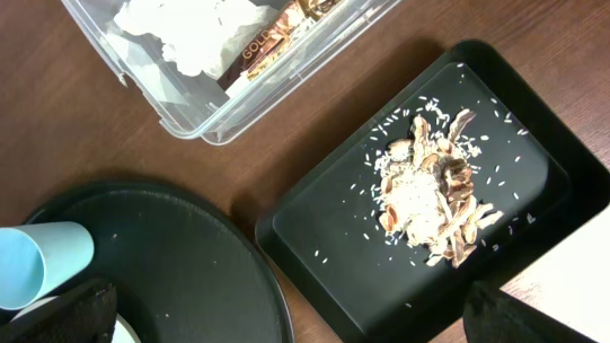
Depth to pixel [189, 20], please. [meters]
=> Pixel [189, 20] sits about 0.336 m away.
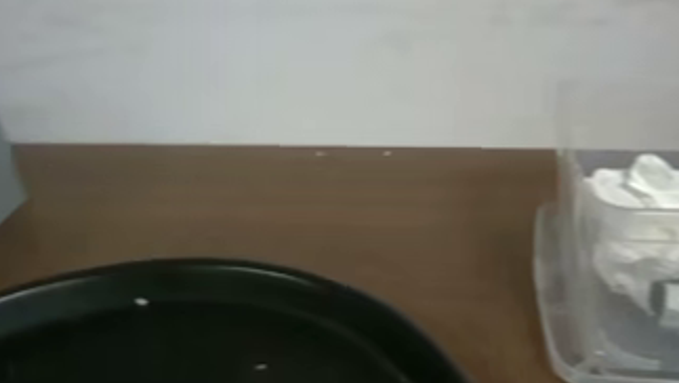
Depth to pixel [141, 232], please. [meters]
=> Pixel [141, 232] sits about 0.526 m away.
